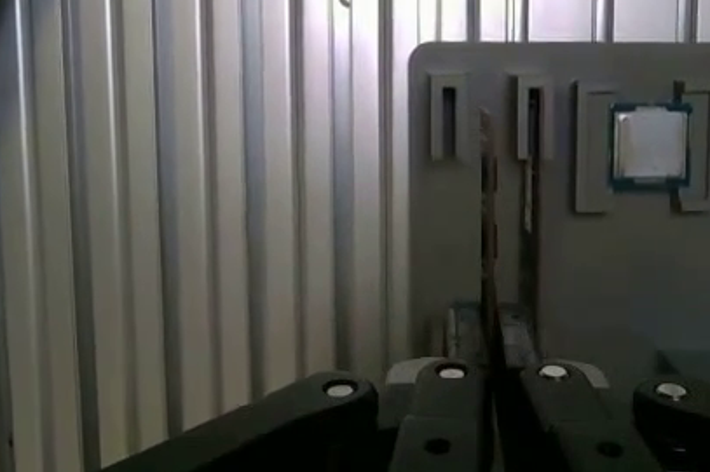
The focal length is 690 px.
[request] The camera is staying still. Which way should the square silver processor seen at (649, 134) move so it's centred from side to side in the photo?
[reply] Left
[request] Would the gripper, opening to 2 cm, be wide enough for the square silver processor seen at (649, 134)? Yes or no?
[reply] No
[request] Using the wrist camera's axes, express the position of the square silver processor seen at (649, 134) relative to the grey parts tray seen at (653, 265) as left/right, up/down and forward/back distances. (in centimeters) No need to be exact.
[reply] Left 1 cm, then up 6 cm, then back 2 cm
